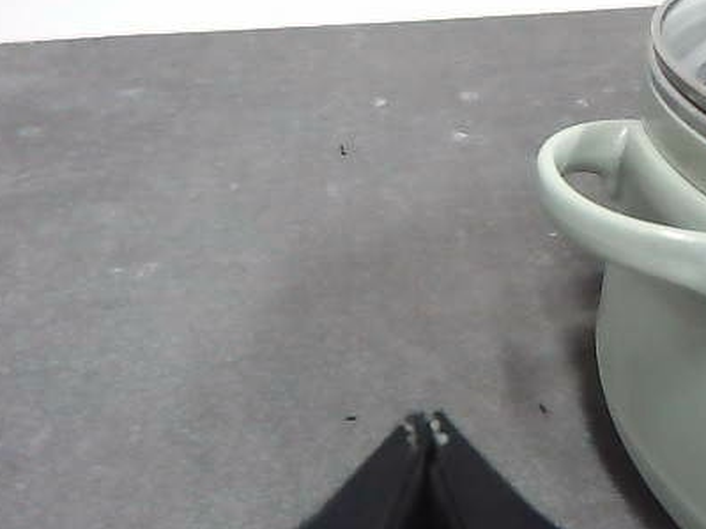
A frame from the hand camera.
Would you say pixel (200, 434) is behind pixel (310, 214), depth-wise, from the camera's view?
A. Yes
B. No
B. No
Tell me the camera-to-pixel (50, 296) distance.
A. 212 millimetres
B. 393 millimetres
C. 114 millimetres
B. 393 millimetres
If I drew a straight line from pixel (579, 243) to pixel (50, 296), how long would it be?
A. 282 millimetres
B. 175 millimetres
A. 282 millimetres
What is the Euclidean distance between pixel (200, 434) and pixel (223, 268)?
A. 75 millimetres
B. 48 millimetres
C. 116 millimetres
C. 116 millimetres
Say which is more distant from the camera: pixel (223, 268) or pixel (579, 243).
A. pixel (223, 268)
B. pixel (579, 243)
A. pixel (223, 268)
